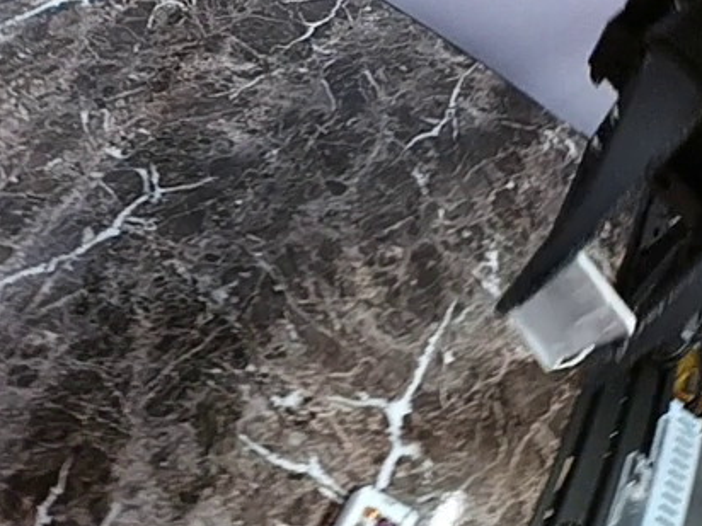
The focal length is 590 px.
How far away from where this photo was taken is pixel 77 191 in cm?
36.9

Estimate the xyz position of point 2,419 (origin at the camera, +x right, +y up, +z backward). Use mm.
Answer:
(-192, -86, -276)

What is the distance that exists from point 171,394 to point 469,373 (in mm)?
197

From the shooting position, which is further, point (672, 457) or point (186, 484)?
point (672, 457)

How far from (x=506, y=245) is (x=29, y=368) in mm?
364

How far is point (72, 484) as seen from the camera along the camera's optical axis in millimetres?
271

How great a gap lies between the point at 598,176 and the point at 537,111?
51.5cm

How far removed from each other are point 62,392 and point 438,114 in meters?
0.407

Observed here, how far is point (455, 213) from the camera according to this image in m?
0.471

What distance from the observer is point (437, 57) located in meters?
0.601

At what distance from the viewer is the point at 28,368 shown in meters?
0.296

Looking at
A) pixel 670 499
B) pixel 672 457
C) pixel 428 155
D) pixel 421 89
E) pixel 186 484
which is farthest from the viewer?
pixel 421 89

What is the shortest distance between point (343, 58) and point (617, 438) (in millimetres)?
418

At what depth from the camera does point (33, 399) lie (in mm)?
288

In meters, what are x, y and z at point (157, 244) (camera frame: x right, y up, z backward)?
(-0.127, 0.012, -0.369)

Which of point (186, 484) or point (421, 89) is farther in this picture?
point (421, 89)

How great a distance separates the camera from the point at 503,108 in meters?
0.584

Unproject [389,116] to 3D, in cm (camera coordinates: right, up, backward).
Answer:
(3.4, 13.2, -51.5)

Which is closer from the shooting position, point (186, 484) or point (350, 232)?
point (186, 484)

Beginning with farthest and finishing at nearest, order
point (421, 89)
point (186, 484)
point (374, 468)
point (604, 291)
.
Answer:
point (421, 89)
point (374, 468)
point (186, 484)
point (604, 291)

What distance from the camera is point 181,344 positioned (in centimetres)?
33.7

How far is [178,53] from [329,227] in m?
0.215

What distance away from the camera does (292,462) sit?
1.044 feet
